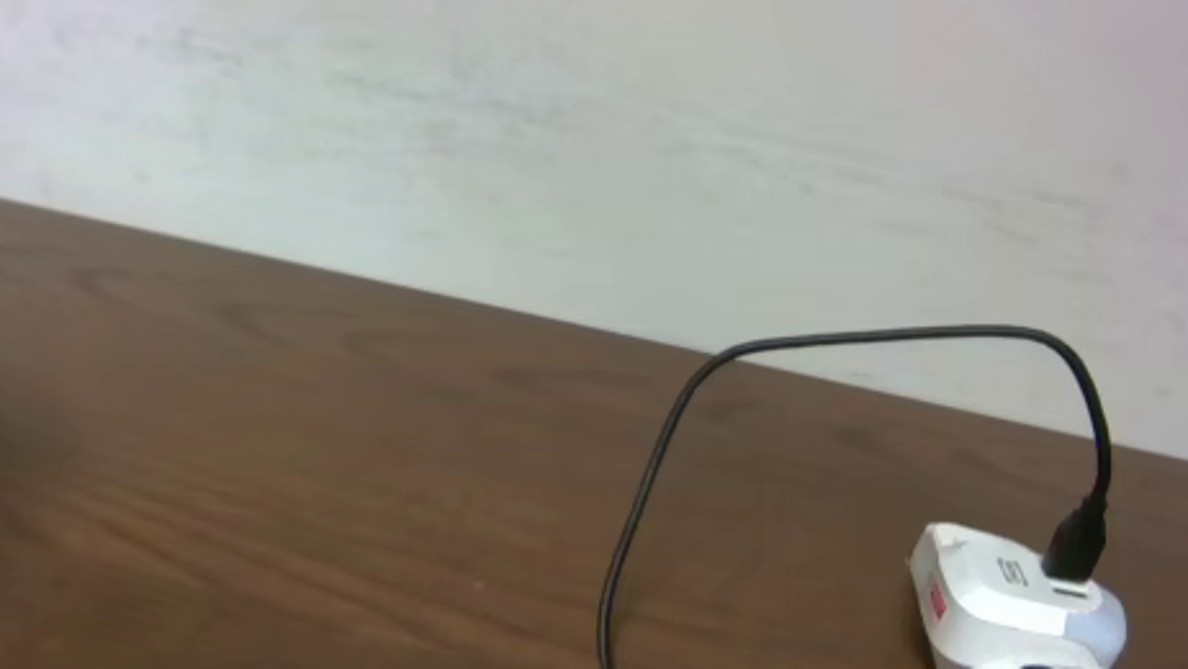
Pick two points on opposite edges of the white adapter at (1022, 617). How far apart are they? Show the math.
True size ≈ 7.2 cm
Edges: (931, 642), (1109, 594)
Size in pixels = √((1109 − 931)² + (642 − 594)²) = 184 px
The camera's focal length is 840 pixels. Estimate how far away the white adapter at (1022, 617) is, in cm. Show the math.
Distance = focal length × true size / size in pixels = 840 × 7.2 / 184 = 32.9 cm
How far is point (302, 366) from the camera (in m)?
0.499
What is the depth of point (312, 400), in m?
0.469
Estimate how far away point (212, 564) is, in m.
0.346
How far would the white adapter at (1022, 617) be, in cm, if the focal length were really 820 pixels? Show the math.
Distance = focal length × true size / size in pixels = 820 × 7.2 / 184 = 32.1 cm
